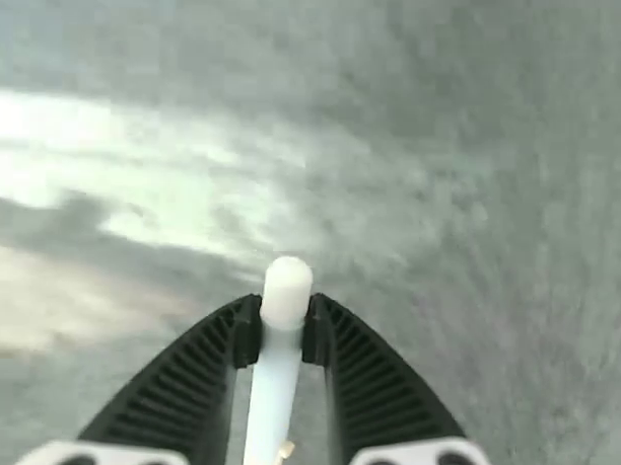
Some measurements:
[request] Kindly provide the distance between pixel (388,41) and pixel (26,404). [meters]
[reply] about 0.205 m
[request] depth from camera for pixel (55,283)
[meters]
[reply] about 0.183 m
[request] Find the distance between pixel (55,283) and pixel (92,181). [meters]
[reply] about 0.045 m
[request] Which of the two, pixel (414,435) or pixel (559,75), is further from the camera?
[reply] pixel (559,75)
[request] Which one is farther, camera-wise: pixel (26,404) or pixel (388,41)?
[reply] pixel (26,404)
